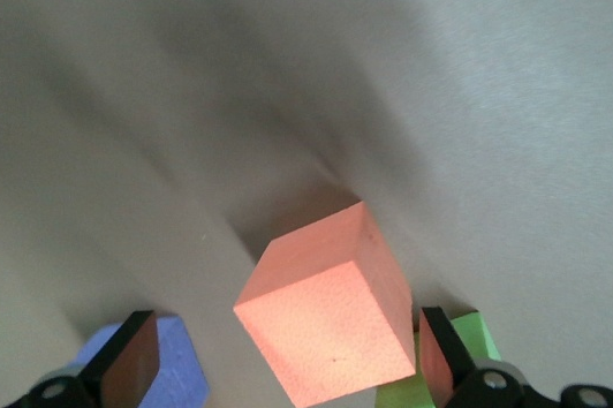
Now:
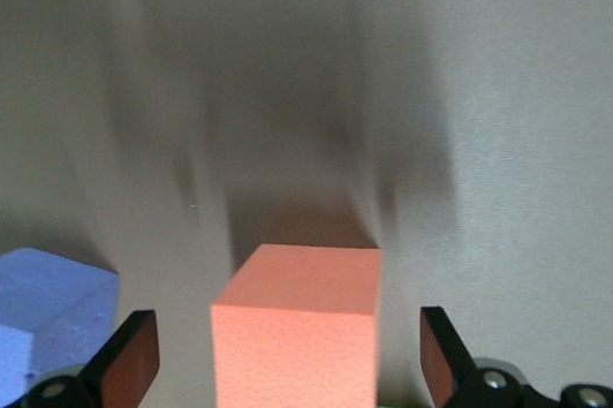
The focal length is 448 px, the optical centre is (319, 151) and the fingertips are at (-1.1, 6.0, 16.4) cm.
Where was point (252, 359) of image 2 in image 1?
[284, 334]
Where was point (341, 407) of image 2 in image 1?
[369, 340]
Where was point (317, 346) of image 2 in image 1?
[325, 302]
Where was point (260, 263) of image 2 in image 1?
[270, 256]
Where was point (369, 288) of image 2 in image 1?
[353, 238]
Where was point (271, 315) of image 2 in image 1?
[279, 294]
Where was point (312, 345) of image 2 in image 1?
[321, 303]
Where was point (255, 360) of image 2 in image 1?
[286, 334]
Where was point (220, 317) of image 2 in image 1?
[245, 314]
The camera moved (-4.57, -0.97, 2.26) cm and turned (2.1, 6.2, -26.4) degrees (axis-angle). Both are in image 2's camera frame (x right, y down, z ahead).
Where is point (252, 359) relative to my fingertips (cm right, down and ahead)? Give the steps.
Same point in image 1: (284, 334)
Lens distortion: small
Corrected for the turn = (284, 334) rotated by (-2.1, -6.2, 26.4) degrees = (150, 310)
Shift in x = 150 − 252 = -102 px
Pixels from centre = 150 − 319 = -169 px
Depth = (focal length × move right − pixels from centre × move ahead) / shift = (448 × (-4.57) − (-169) × 2.26) / (-102) = (-2047.36 − (-381.94)) / (-102) = -1665.42 / (-102) = 16.3 cm
Right of the camera = (x − centre x) × depth / focal length = (252 − 319) × 16.3 / 448 = -2.4 cm
Down from the camera = (y − centre y) × depth / focal length = (359 − 151) × 16.3 / 448 = 7.6 cm
From the fingertips = (right, down, depth) − fingertips = (-2.4, 7.6, 16.3) − (-1.1, 6.0, 16.4) = (-1.3, 1.6, -0.1) cm
Between the fingers? maybe
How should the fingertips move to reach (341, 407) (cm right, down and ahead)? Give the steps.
Same point in image 1: (369, 340)
Lens distortion: small
Corrected for the turn = (369, 340) rotated by (-2.1, -6.2, 26.4) degrees = (228, 352)
Shift in x = 228 − 341 = -113 px
Pixels from centre = 228 − 319 = -91 px
Depth = (focal length × move right − pixels from centre × move ahead) / shift = (448 × (-4.57) − (-91) × 2.26) / (-113) = (-2047.36 − (-205.66)) / (-113) = -1841.7 / (-113) = 16.3 cm
Right of the camera = (x − centre x) × depth / focal length = (341 − 319) × 16.3 / 448 = 0.8 cm
Down from the camera = (y − centre y) × depth / focal length = (407 − 151) × 16.3 / 448 = 9.3 cm
From the fingertips = (right, down, depth) − fingertips = (0.8, 9.3, 16.3) − (-1.1, 6.0, 16.4) = (1.9, 3.3, -0.1) cm
Between the fingers? no
